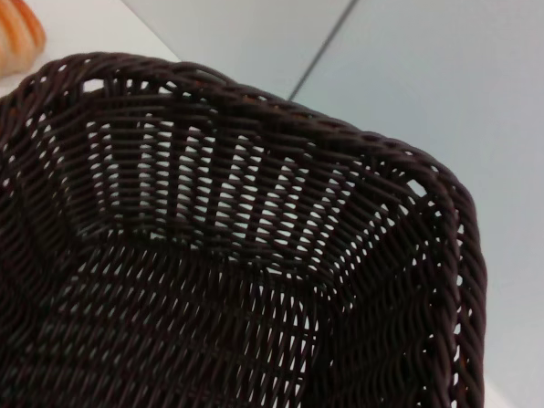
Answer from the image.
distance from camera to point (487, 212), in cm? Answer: approx. 37.9 cm
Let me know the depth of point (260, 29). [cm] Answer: approx. 42.8 cm
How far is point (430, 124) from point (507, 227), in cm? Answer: approx. 8.7 cm
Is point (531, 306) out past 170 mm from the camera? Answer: yes
